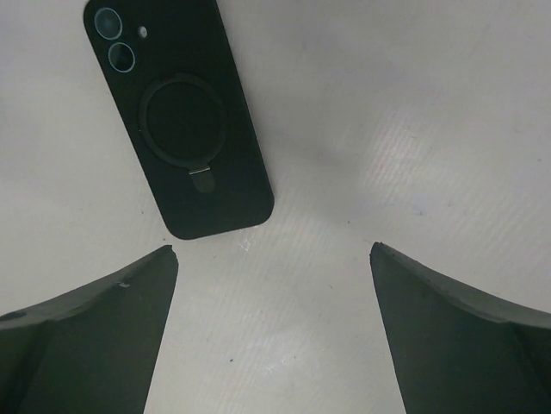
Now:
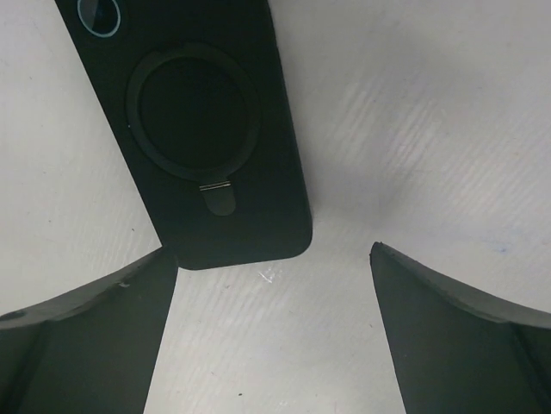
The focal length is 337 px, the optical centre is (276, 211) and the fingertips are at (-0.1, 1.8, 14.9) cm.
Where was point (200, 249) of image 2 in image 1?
[191, 222]
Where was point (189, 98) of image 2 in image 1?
[180, 109]
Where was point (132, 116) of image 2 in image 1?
[142, 123]
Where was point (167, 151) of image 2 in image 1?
[166, 147]
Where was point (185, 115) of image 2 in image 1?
[177, 120]
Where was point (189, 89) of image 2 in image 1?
[180, 102]
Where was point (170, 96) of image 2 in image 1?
[167, 108]
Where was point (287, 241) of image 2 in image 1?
[255, 210]
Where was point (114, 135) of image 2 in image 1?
[130, 137]
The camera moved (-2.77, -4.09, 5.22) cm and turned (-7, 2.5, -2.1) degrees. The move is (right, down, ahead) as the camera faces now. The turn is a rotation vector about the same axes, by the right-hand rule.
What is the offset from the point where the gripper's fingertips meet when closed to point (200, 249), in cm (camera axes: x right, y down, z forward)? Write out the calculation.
In image 1: (191, 222)
Lens distortion: small
Corrected for the turn = (191, 222) rotated by (7, -2.5, 2.1) degrees = (175, 177)
Disparity in y = 177 - 249 = -72 px
Pixels from centre = 177 - 211 = -34 px
Depth = (focal length × move down - pixels from centre × move ahead) / disparity = (337 × (-4.09) - (-34) × 5.22) / (-72) = (-1378.33 - (-177.48)) / (-72) = -1200.85 / (-72) = 16.7 cm
Right of the camera = (x - centre x) × depth / focal length = (200 - 276) × 16.7 / 337 = -3.8 cm
Down from the camera = (y - centre y) × depth / focal length = (249 - 211) × 16.7 / 337 = 1.9 cm
Offset = (right, down, depth) - fingertips = (-3.8, 1.9, 16.7) - (-0.1, 1.8, 14.9) = (-3.7, 0.1, 1.8) cm
Between the fingers? maybe
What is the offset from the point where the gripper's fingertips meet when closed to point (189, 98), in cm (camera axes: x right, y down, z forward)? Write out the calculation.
In image 1: (180, 109)
Lens distortion: small
Corrected for the turn = (180, 109) rotated by (7, -2.5, 2.1) degrees = (164, 56)
Disparity in y = 56 - 98 = -42 px
Pixels from centre = 56 - 211 = -155 px
Depth = (focal length × move down - pixels from centre × move ahead) / disparity = (337 × (-4.09) - (-155) × 5.22) / (-42) = (-1378.33 - (-809.1)) / (-42) = -569.23 / (-42) = 13.6 cm
Right of the camera = (x - centre x) × depth / focal length = (189 - 276) × 13.6 / 337 = -3.5 cm
Down from the camera = (y - centre y) × depth / focal length = (98 - 211) × 13.6 / 337 = -4.6 cm
Offset = (right, down, depth) - fingertips = (-3.5, -4.6, 13.6) - (-0.1, 1.8, 14.9) = (-3.4, -6.4, -1.3) cm
Between the fingers? no
